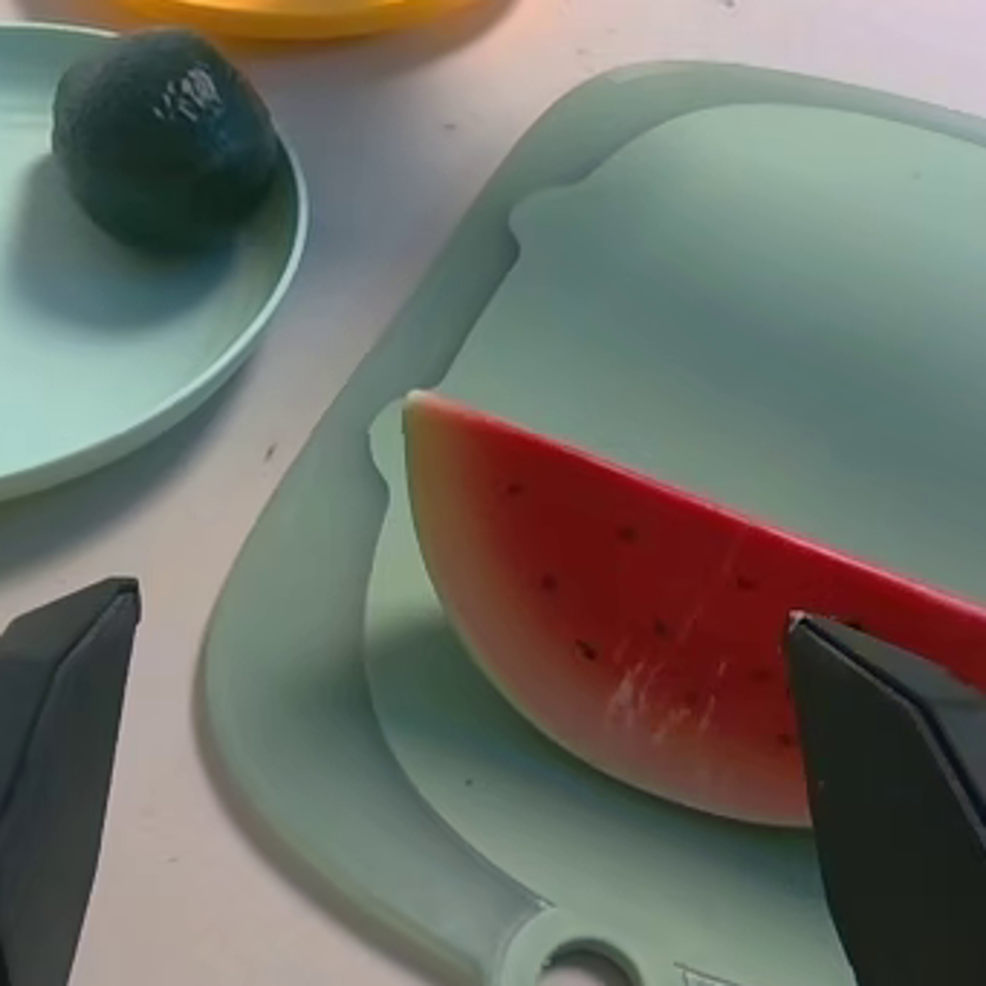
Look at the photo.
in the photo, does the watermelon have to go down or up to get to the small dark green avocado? up
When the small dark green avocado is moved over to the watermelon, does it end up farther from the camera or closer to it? closer
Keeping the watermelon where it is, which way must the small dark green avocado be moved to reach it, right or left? right
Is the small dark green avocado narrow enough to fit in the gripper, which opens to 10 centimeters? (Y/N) Y
